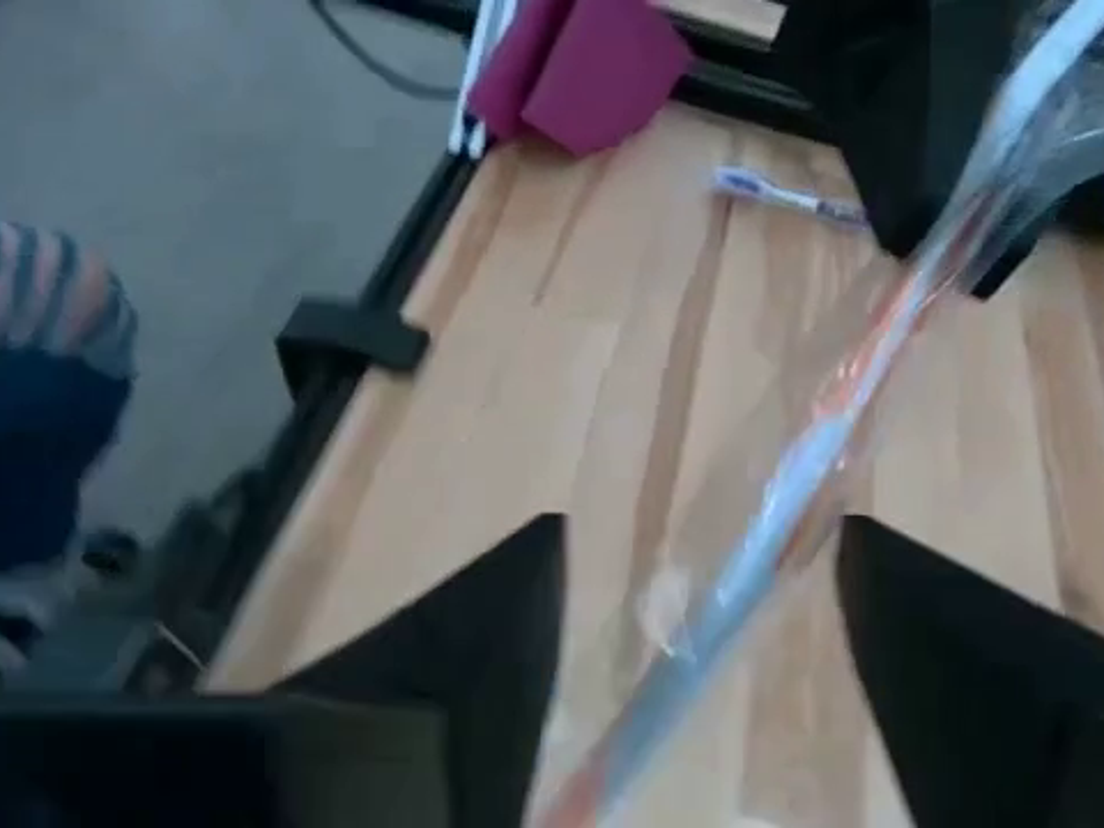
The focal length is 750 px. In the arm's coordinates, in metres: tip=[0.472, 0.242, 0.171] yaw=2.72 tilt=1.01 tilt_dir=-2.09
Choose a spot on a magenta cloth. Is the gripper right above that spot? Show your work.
Magenta cloth: pixel (583, 95)
Spot straight below the gripper: (582, 787)
Offset right in the picture ≈ -0.019 m
Offset up in the picture ≈ 0.338 m
Picture right, in the arm's axes = (cos(yaw), sin(yaw)) = (cos(2.72), sin(2.72)) = (-0.912, 0.409)
Picture up, in the arm's axes = (-sin(yaw), cos(yaw)) = (-0.409, -0.912)
Move = offset right · picture right + offset up · picture up = -0.019 · (-0.912, 0.409) + 0.338 · (-0.409, -0.912) = (-0.121, -0.316) m
Goal = tip + move = (0.472, 0.242) + (-0.121, -0.316) = (0.351, -0.074) m
Length of the move = √((-0.121)² + (-0.316)²) = 0.338 m
Lined up (within 0.02 m)? 0.338 ≥ 0.02, so no
